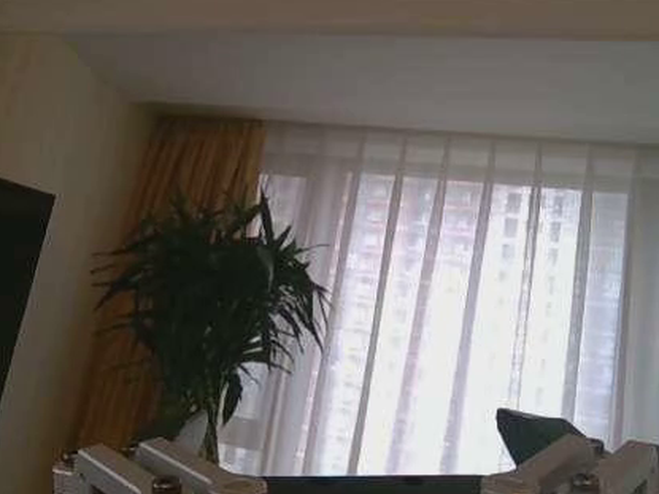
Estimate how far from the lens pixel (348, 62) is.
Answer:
82.4 inches
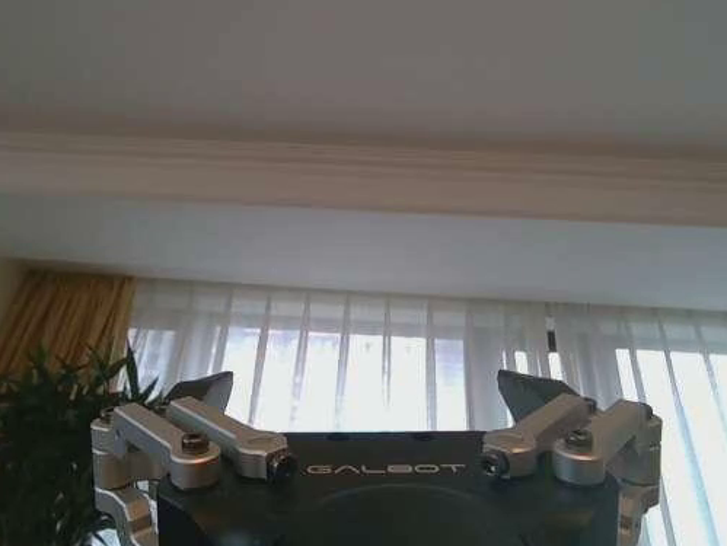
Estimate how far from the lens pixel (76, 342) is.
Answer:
95.3 inches
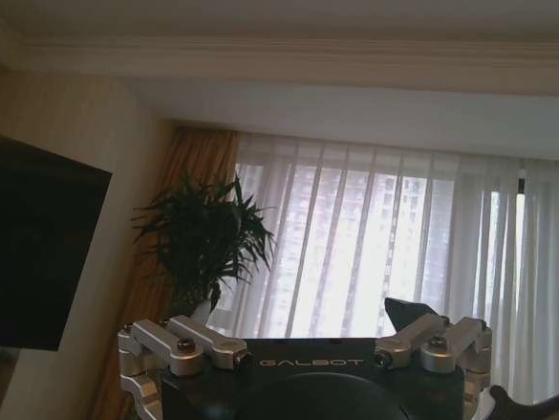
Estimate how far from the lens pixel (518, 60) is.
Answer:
65.7 inches
